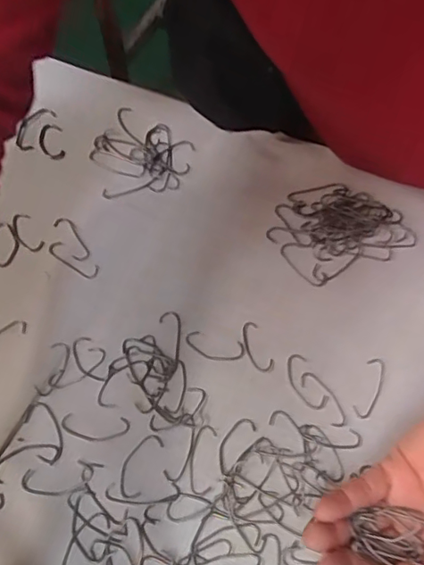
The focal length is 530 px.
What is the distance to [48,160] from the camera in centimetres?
43.4

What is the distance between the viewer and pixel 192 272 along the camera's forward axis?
368mm

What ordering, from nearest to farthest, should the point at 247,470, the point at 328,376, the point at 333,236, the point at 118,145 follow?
1. the point at 247,470
2. the point at 328,376
3. the point at 333,236
4. the point at 118,145

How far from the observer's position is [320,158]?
41.9 cm

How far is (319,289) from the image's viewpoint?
358mm

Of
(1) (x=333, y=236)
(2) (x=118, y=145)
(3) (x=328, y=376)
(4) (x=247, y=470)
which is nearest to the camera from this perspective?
(4) (x=247, y=470)

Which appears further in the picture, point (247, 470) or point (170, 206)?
point (170, 206)

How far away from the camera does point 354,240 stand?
1.245ft

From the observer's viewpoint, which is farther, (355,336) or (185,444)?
(355,336)

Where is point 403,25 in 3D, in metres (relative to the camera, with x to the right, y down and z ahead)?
(0.079, -0.104, 0.224)

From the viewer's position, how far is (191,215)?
39.3 centimetres

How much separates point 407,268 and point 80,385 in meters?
0.233

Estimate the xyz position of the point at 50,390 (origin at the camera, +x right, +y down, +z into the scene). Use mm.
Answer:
(-98, 66, 323)

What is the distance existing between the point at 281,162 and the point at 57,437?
261 mm

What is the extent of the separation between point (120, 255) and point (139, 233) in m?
0.023

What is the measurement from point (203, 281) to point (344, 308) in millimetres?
97

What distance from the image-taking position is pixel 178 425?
308 millimetres

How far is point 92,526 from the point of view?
0.277 meters

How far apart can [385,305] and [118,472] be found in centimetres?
20.2

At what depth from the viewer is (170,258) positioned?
373 millimetres

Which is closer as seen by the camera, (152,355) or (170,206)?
(152,355)

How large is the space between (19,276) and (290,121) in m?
0.237

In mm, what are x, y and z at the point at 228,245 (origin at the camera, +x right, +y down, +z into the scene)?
(13, -26, 381)
